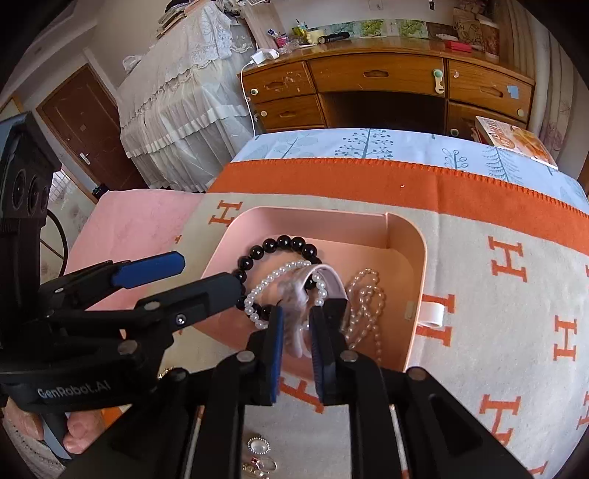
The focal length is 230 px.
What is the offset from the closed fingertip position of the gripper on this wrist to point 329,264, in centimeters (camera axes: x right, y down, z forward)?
(3.1, -2.7, 7.8)

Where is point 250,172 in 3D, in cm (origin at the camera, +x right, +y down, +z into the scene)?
(-7.1, -12.9, 33.6)

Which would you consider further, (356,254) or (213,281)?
(356,254)

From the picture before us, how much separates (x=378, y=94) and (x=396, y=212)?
728mm

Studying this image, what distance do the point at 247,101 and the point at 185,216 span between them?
677 millimetres

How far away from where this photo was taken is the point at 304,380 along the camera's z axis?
162mm

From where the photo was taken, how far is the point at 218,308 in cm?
10.4

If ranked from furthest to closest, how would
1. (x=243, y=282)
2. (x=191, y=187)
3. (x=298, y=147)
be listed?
(x=191, y=187)
(x=298, y=147)
(x=243, y=282)

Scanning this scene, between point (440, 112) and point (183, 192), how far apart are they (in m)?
0.971

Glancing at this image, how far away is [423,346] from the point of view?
5.67 inches

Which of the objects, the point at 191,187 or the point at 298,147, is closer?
the point at 298,147

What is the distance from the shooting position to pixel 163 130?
109.2cm

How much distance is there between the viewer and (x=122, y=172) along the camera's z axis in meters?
2.191

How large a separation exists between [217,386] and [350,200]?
0.224 metres

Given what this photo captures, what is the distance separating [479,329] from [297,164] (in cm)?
29.9

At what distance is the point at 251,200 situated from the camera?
0.297 meters

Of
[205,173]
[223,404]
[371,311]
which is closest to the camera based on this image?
[223,404]

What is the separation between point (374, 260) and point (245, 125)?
3.624 feet

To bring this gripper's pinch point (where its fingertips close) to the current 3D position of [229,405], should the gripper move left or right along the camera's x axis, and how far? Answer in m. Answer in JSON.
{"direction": "left", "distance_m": 0.021}

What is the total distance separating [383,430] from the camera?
0.043 meters

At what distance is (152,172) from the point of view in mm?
1671

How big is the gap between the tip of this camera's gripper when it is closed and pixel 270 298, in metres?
0.079

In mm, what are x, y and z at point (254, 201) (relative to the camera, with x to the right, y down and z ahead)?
(-55, -70, 294)

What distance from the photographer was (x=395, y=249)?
190 millimetres

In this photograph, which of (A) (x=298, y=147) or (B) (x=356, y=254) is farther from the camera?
(A) (x=298, y=147)

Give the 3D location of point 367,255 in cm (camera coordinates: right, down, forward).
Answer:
(6.6, 0.1, 20.0)

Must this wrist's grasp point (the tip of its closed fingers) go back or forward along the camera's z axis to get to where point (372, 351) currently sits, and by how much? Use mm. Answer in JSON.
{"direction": "forward", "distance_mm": 25}
